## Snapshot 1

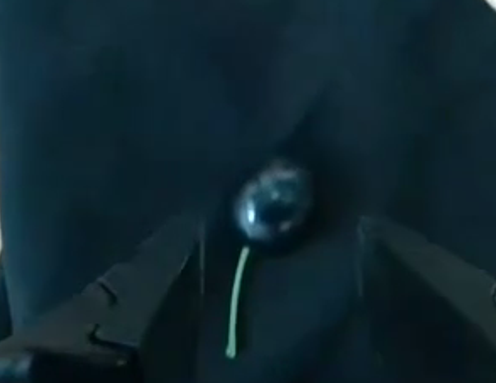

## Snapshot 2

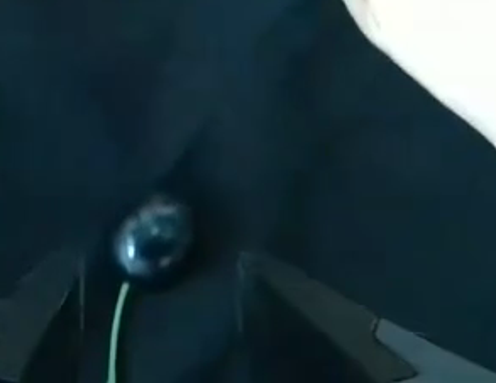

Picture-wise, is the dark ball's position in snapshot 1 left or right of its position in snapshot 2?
Right
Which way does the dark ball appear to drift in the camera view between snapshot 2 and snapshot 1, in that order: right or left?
Right
